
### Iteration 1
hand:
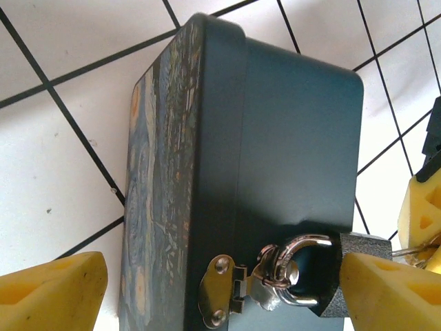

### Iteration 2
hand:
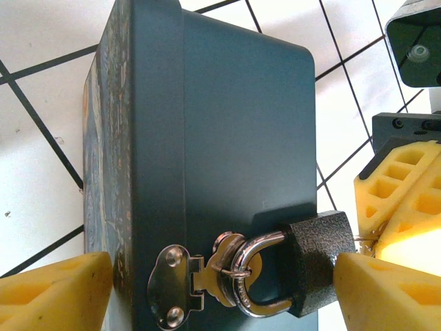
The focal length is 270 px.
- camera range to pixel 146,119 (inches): 2.9
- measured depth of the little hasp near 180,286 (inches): 3.1
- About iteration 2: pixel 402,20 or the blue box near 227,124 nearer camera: blue box near 227,124
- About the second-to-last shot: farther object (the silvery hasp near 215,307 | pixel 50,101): pixel 50,101
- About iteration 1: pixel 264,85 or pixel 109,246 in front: pixel 264,85
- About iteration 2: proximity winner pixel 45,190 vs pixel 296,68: pixel 296,68
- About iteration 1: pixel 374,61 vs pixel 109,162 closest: pixel 109,162
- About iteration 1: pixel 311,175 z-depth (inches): 4.0
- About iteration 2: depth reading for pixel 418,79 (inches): 5.6
